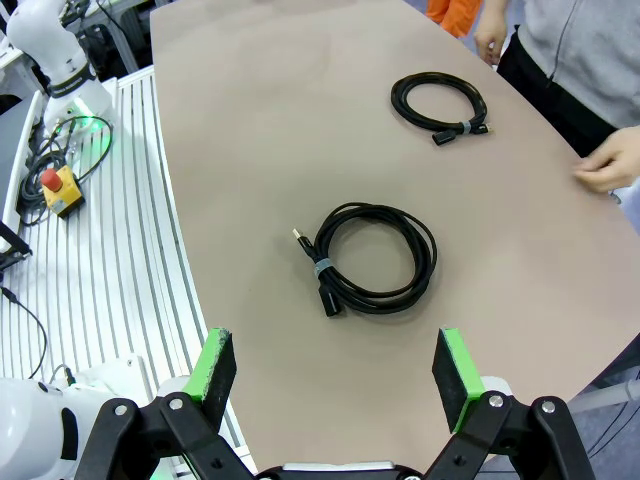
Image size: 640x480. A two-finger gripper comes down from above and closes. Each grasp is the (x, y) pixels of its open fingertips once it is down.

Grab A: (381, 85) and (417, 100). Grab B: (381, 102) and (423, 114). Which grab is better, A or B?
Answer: A

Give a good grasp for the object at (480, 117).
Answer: [[466, 112], [490, 120]]

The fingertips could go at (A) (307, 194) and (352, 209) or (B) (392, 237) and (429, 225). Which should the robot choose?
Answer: B

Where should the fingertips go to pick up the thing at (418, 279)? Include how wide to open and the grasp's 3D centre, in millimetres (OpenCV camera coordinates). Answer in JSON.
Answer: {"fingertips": [[401, 261], [442, 268]], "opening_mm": 47, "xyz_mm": [112, 20, 387]}

